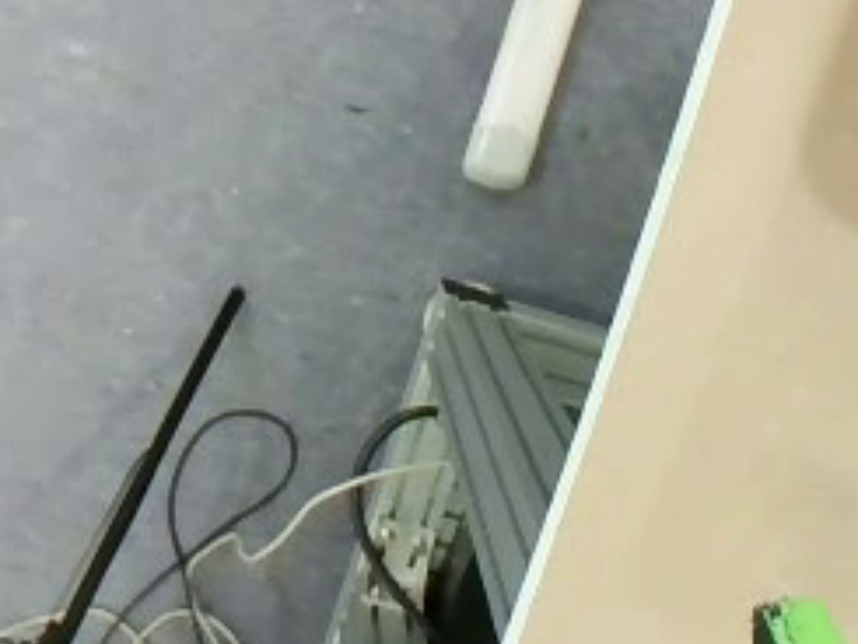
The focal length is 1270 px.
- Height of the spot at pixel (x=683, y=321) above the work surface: 0 millimetres
